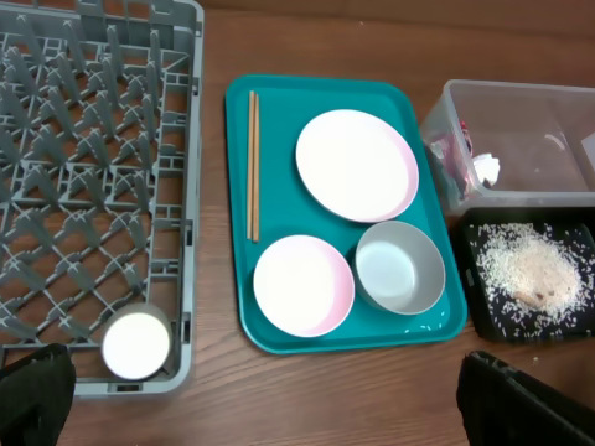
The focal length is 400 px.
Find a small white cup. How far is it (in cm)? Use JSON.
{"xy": [138, 345], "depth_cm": 34.7}
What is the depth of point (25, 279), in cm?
42.0
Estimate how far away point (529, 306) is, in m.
0.568
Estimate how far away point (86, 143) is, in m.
0.500
